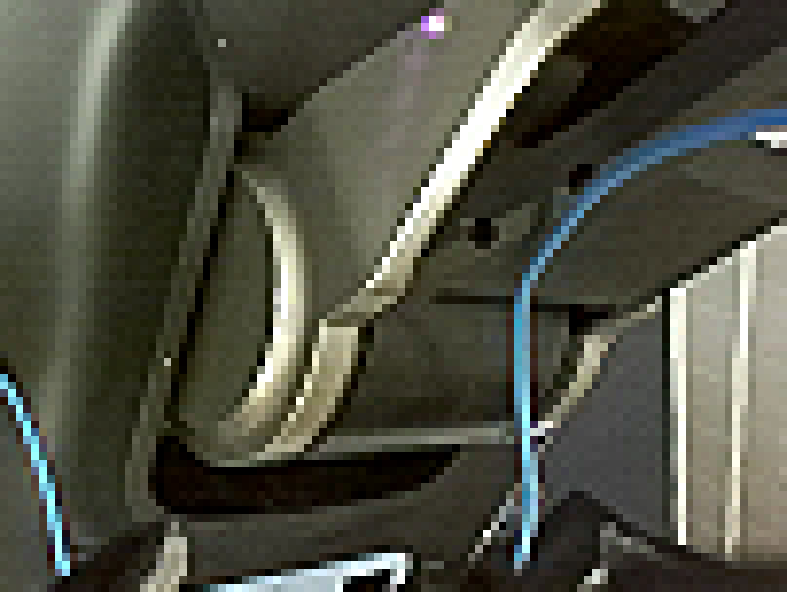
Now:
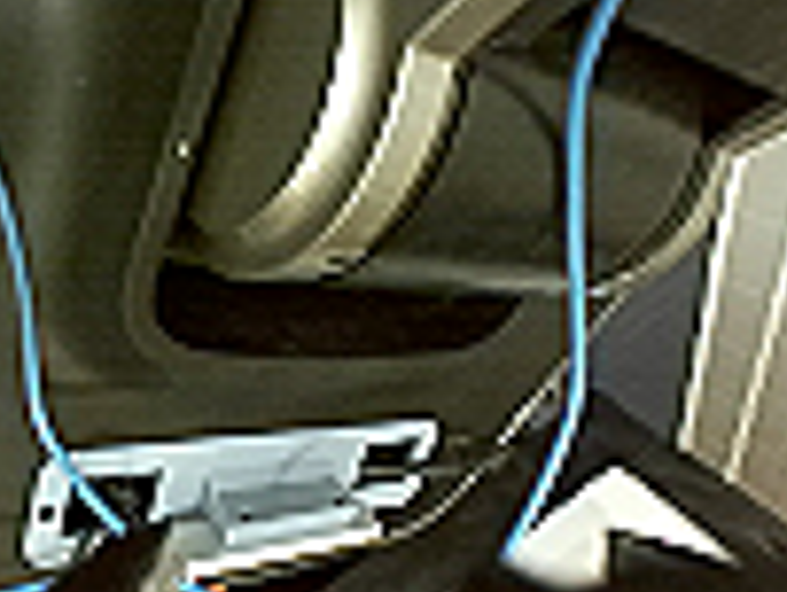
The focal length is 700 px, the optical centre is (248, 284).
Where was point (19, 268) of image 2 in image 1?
[41, 468]
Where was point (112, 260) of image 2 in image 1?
[114, 453]
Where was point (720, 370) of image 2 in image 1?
[700, 454]
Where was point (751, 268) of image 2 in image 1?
[710, 356]
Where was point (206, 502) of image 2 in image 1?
out of view
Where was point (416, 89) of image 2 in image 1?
[335, 331]
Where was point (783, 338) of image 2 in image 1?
[751, 422]
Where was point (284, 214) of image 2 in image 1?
[247, 420]
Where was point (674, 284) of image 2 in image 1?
[641, 375]
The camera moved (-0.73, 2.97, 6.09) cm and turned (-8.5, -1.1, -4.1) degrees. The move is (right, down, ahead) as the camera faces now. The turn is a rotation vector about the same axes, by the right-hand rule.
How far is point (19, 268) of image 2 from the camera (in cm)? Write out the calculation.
In image 1: (41, 468)
Lens distortion: small
With the camera's turn undone = (41, 468) rotated by (8.5, 1.1, 4.1) degrees = (52, 346)
Parallax in y = 346 - 268 = 78 px
Pixels from centre = 346 - 284 = 62 px
Depth = (focal length * move down - pixels from centre * move ahead) / parallax = (700 * 2.97 - 62 * 6.09) / 78 = (2079 - 377.58) / 78 = 1701.42 / 78 = 21.8 cm
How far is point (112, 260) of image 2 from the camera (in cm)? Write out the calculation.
In image 1: (114, 453)
Lens distortion: small
With the camera's turn undone = (114, 453) rotated by (8.5, 1.1, 4.1) degrees = (123, 337)
Parallax in y = 337 - 260 = 77 px
Pixels from centre = 337 - 284 = 53 px
Depth = (focal length * move down - pixels from centre * move ahead) / parallax = (700 * 2.97 - 53 * 6.09) / 77 = (2079 - 322.77) / 77 = 1756.23 / 77 = 22.8 cm
